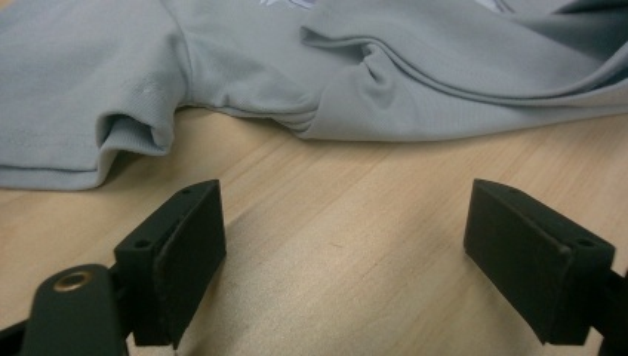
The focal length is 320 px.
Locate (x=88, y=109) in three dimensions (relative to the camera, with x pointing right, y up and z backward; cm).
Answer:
(-9.3, 2.8, -13.1)

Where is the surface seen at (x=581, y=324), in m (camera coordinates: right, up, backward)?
(0.052, -0.029, -0.062)

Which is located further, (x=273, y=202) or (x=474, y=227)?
(x=273, y=202)

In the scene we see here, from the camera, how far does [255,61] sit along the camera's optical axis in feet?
0.43

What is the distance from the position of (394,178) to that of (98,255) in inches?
4.03

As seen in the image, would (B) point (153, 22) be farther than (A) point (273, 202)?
Yes

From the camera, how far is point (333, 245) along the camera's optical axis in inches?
4.08

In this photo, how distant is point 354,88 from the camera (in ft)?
0.41

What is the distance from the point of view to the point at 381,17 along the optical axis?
155 mm

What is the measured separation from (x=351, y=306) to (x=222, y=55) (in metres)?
0.11

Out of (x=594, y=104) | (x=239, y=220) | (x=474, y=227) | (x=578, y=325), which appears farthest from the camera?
(x=594, y=104)

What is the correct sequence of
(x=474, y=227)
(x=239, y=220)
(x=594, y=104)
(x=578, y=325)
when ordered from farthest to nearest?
1. (x=594, y=104)
2. (x=239, y=220)
3. (x=474, y=227)
4. (x=578, y=325)

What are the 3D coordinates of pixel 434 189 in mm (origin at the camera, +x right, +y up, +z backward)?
(45, -4, -119)

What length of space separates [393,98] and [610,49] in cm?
10.6

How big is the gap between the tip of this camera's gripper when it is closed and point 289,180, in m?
0.02

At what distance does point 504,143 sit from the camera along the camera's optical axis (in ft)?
0.44

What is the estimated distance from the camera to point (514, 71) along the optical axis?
140 mm

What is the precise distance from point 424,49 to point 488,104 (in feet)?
0.12

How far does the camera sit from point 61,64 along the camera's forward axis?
0.472ft

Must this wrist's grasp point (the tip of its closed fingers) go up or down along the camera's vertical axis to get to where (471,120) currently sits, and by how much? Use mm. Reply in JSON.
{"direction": "up", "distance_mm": 30}

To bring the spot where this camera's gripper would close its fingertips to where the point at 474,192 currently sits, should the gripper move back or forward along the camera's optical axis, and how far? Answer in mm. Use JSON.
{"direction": "back", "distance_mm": 26}

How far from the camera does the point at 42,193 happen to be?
11.1 cm

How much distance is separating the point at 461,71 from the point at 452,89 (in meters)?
0.01

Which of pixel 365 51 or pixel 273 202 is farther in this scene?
pixel 365 51

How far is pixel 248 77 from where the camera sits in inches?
5.15

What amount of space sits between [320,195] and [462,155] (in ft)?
0.20

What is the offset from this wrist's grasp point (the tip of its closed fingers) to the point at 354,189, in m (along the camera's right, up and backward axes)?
(0.005, 0.002, -0.005)
